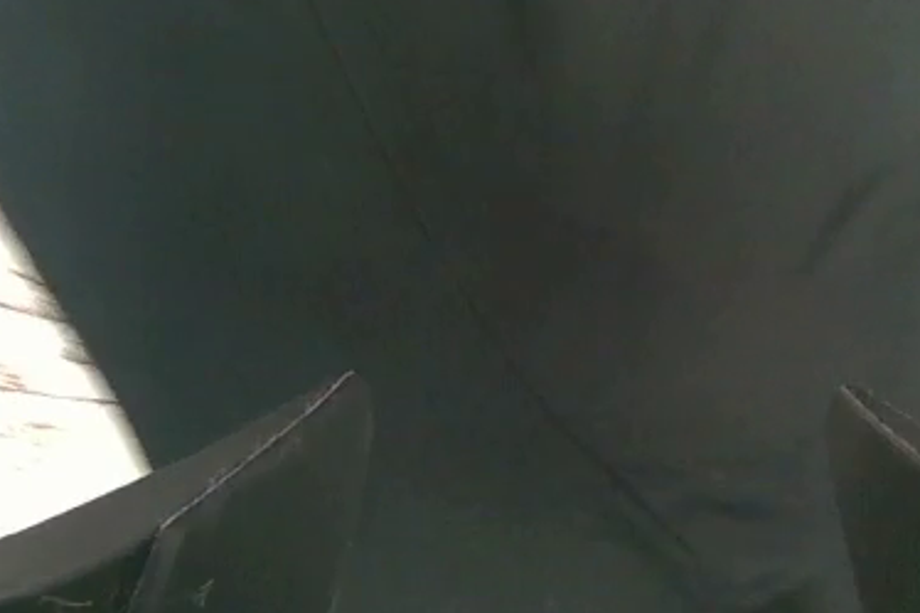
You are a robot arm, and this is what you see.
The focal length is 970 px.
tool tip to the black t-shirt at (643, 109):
6.6 cm
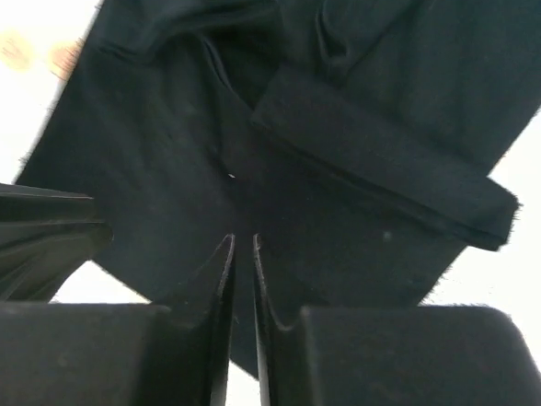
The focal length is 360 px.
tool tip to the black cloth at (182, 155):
8.4 cm
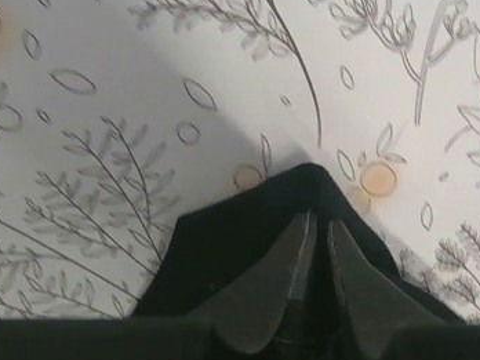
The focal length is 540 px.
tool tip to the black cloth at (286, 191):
2.0 cm
